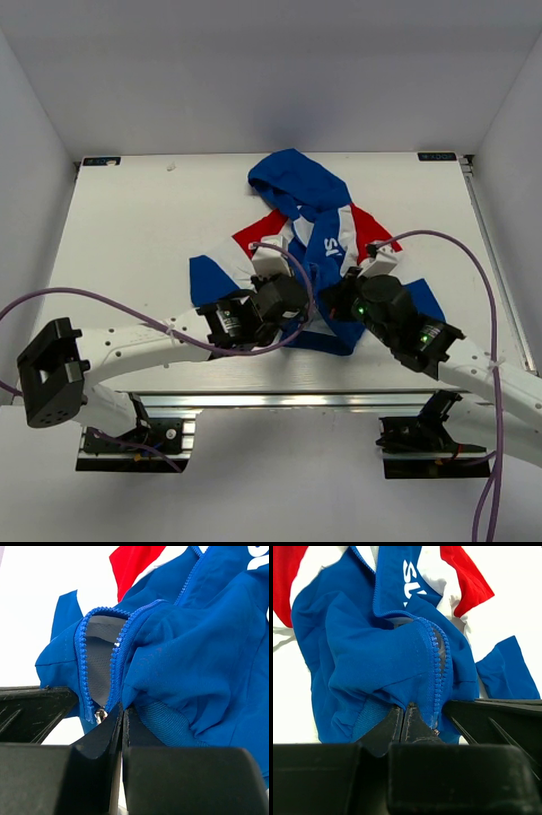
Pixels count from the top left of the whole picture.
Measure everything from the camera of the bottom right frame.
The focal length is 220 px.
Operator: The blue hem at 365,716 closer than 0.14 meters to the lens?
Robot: No.
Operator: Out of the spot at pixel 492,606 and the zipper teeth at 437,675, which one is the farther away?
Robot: The spot at pixel 492,606.
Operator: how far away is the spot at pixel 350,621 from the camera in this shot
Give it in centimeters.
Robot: 23.3 centimeters.
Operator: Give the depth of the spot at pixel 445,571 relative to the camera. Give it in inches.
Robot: 12.9 inches.
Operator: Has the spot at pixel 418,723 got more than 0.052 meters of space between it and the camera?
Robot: Yes.
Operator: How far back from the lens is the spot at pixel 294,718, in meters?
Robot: 0.270 meters.
